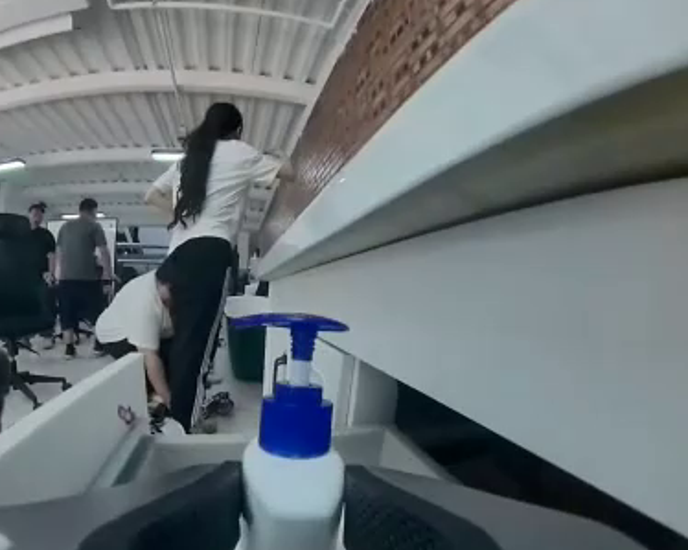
If you stretched a string from the bottle at (x=289, y=512) straight to the spot at pixel (x=363, y=506), how long would it be in centimetres?
2.4 centimeters

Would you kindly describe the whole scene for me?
This is an indoor workspace with a white ribbed ceiling, seen from a low camera with a white pump bottle with a blue top between dark gripper fingers. An open white drawer is below and a white counter runs along the right, beneath a brick wall. Several people are in the background, including one with a long dark ponytail standing by the counter and another crouching nearby.

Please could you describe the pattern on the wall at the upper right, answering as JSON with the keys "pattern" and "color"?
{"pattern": "brick", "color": "reddish brown"}

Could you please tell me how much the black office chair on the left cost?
I'm sorry, but the chair's price can't be told from this photo.

